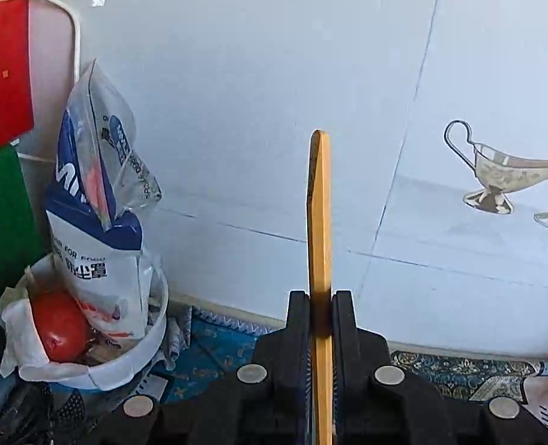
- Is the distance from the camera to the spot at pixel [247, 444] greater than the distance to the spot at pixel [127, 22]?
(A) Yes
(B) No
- (B) No
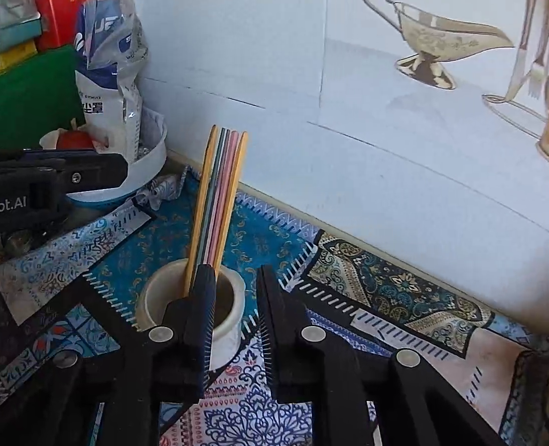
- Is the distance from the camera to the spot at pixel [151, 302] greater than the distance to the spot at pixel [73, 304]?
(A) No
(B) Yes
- (A) No
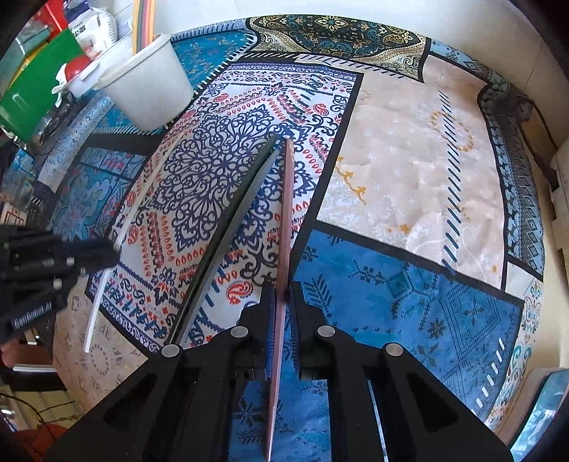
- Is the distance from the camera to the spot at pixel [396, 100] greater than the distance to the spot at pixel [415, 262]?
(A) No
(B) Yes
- (B) Yes
